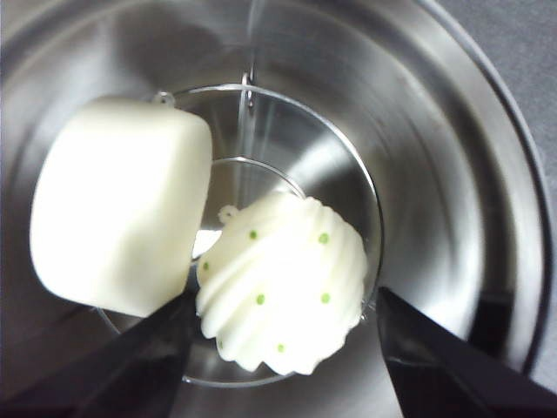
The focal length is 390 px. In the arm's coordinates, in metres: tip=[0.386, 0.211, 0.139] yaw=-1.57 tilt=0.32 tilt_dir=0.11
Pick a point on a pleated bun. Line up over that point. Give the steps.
Pleated bun: at (283, 305)
Where the gripper would land: (288, 302)
Offset right in the image ≈ -0.001 m
Offset up in the image ≈ 0.003 m
Image right, in the arm's axes = (cos(yaw), sin(yaw)) = (cos(-1.57), sin(-1.57)) = (0.001, -1.000)
Image up, in the arm's axes = (-sin(yaw), cos(yaw)) = (1.000, 0.001)
Move = offset right · image right + offset up · image up = -0.001 · (0.001, -1.000) + 0.003 · (1.000, 0.001) = (0.003, 0.001) m
Goal = tip + move = (0.386, 0.211) + (0.003, 0.001) = (0.389, 0.212) m
Length of the move = √(0.003² + 0.001²) = 0.003 m
Lined up already (within 0.02 m)? 0.003 < 0.02, so yes
